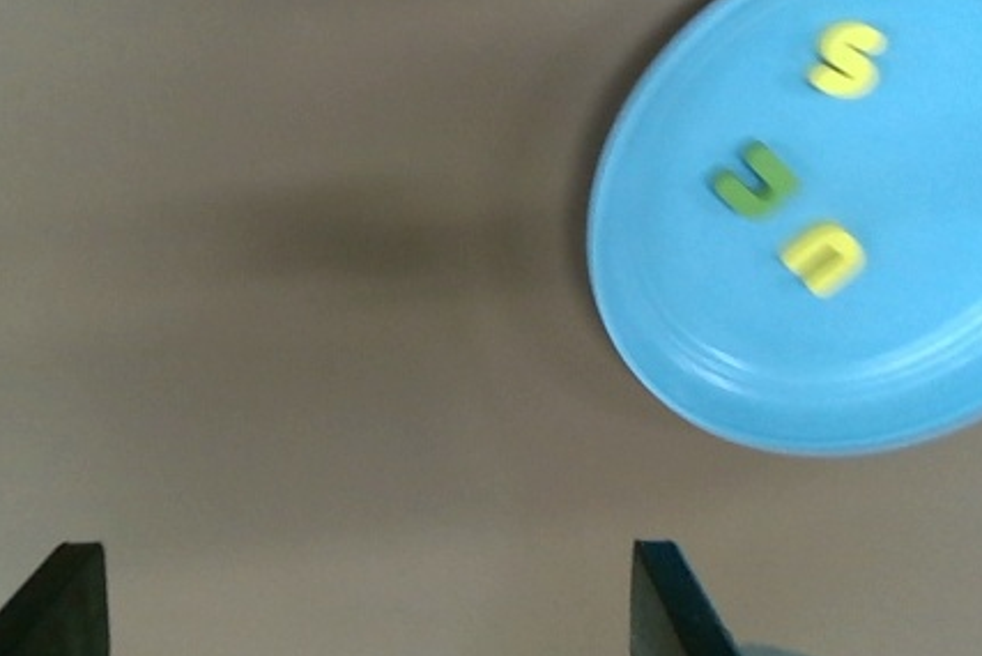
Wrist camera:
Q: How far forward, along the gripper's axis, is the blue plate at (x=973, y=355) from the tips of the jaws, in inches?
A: Roughly 6.8 inches.
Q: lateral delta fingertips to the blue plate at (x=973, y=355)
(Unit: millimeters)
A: Probably 218 millimeters to the right.
